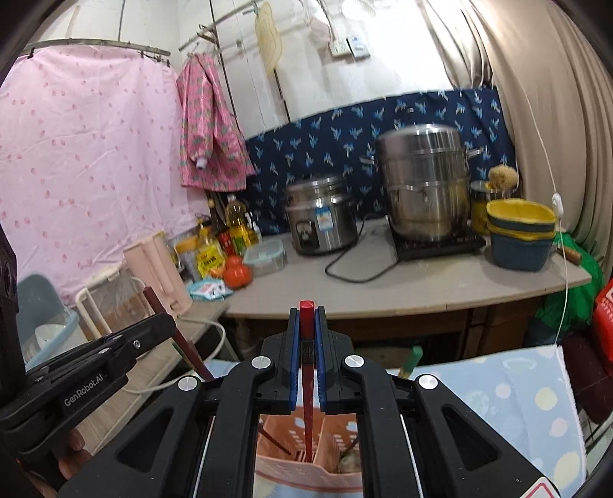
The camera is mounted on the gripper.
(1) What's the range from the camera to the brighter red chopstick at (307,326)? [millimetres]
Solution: 109 mm
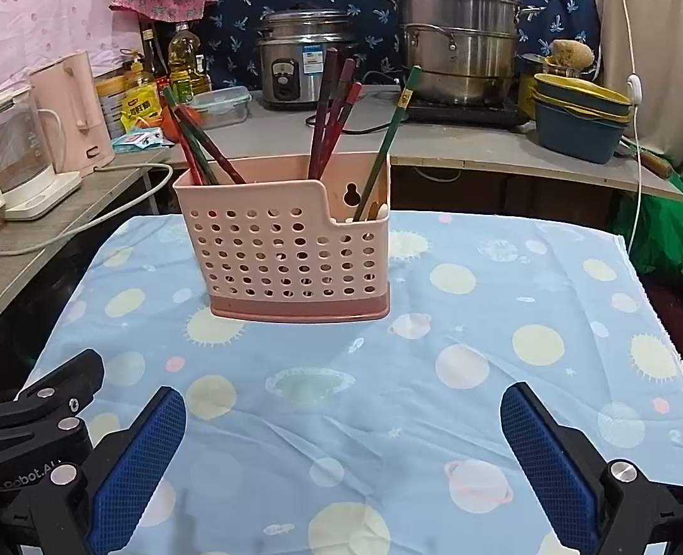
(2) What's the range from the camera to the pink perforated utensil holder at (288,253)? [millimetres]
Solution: 334 mm
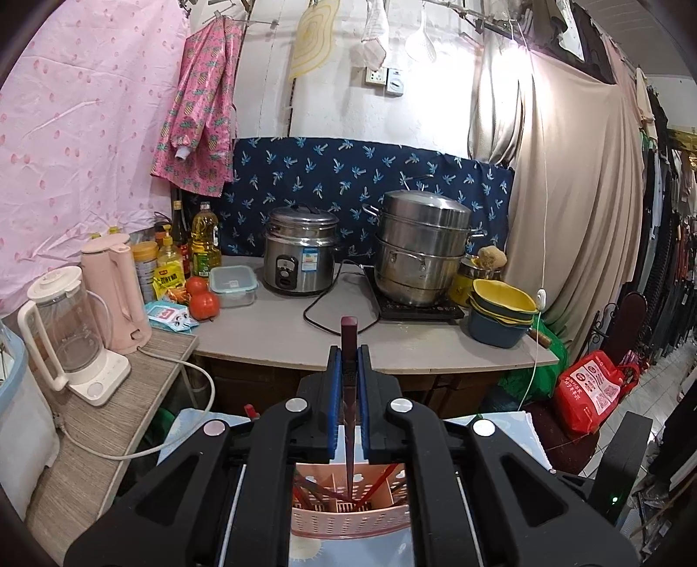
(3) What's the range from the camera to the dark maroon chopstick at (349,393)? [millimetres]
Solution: 116 mm
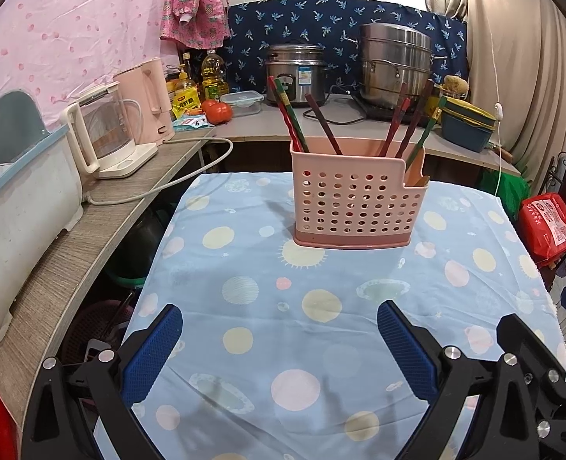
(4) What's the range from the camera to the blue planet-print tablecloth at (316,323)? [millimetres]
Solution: 259 mm
